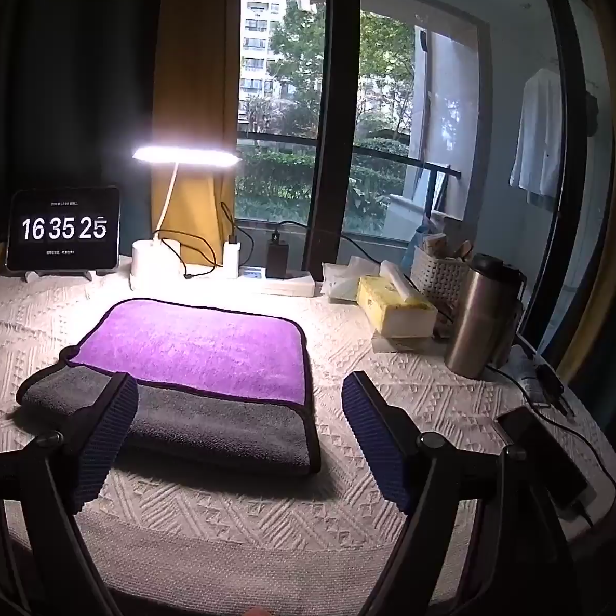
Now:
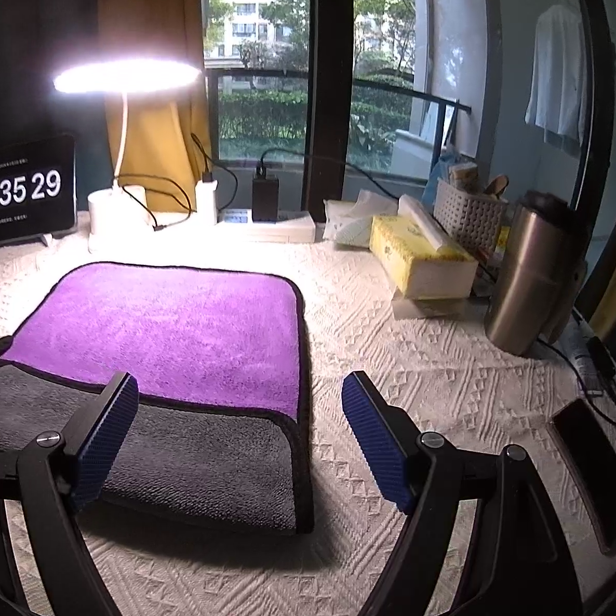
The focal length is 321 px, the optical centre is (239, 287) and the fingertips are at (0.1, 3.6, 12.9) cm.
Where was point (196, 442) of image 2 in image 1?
[238, 418]
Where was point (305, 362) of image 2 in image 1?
[308, 376]
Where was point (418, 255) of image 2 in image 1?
[391, 305]
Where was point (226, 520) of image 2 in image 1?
[265, 459]
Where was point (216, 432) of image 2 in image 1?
[251, 413]
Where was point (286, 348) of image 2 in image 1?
[295, 366]
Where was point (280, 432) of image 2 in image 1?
[295, 414]
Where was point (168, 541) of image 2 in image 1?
[222, 482]
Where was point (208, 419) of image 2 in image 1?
[245, 405]
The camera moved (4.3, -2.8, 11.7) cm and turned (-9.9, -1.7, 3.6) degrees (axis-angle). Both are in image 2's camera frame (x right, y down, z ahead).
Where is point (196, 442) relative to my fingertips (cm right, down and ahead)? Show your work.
Match in image 1: (238, 418)
Lens distortion: large, but it has little effect on this depth
Without the rotation = (238, 418) rotated by (9.9, 1.7, -3.6) degrees = (253, 357)
Disparity in y = 357 − 442 = -85 px
Pixels from centre = 357 − 287 = 70 px
Depth = (focal length × move down − pixels from centre × move ahead) ÷ disparity = (321 × (-2.8) − 70 × 11.7) ÷ (-85) = (-898.8 − 819) ÷ (-85) = -1717.8 ÷ (-85) = 20.2 cm
Right of the camera ≈ -3.0 cm
Down from the camera ≈ 10.7 cm
Offset = (right, down, depth) − fingertips = (-3.0, 10.7, 20.2) − (0.1, 3.6, 12.9) = (-3.1, 7.1, 7.3) cm
Is that point where the fingertips would close? no
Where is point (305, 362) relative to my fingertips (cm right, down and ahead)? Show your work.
Match in image 1: (308, 376)
Lens distortion: small
Without the rotation = (308, 376) rotated by (9.9, 1.7, -3.6) degrees = (319, 314)
Disparity in y = 314 − 362 = -48 px
Pixels from centre = 314 − 287 = 27 px
Depth = (focal length × move down − pixels from centre × move ahead) ÷ disparity = (321 × (-2.8) − 27 × 11.7) ÷ (-48) = (-898.8 − 315.9) ÷ (-48) = -1214.7 ÷ (-48) = 25.3 cm
Right of the camera ≈ 5.4 cm
Down from the camera ≈ 6.1 cm
Offset = (right, down, depth) − fingertips = (5.4, 6.1, 25.3) − (0.1, 3.6, 12.9) = (5.3, 2.5, 12.4) cm
Is that point where the fingertips would close? no
